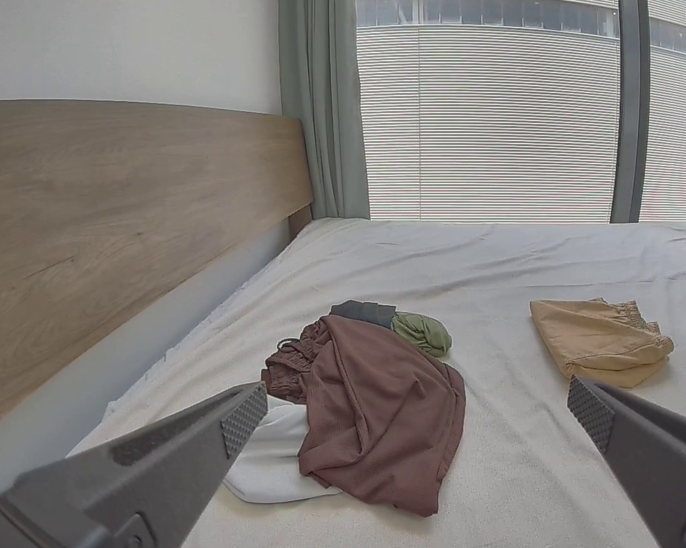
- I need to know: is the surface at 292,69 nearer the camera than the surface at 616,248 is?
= no
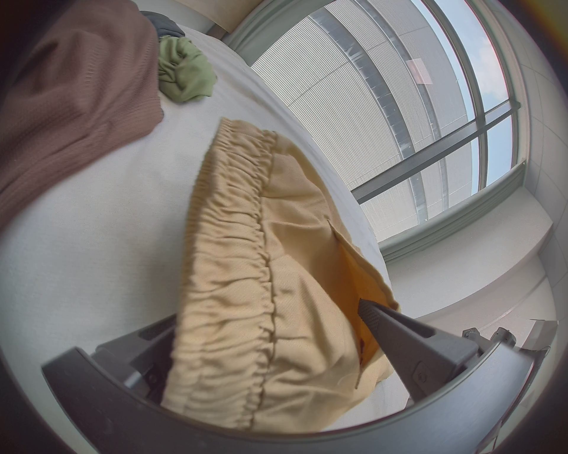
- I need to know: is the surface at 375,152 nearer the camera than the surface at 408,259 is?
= yes
